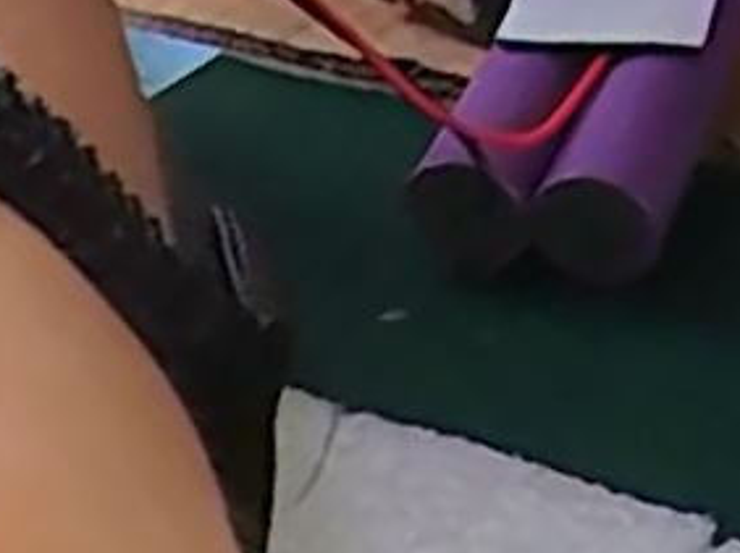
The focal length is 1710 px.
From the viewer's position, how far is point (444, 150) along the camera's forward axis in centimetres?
22.9

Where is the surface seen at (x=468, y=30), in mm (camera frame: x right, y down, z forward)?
(16, -41, 287)

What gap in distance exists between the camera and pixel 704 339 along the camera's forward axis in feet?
0.769

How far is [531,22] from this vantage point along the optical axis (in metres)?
0.251

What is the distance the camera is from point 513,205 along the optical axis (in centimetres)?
22.9

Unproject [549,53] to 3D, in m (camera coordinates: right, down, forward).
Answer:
(0.026, -0.032, 0.248)

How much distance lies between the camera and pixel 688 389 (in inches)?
9.48

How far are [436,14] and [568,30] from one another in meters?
0.050

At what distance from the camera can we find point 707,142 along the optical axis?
0.256m

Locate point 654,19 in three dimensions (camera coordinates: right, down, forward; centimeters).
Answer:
(4.1, -3.7, 24.5)

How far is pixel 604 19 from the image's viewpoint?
0.810ft

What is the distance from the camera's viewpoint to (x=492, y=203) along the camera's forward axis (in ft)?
0.754

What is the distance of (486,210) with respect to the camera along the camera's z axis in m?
0.231
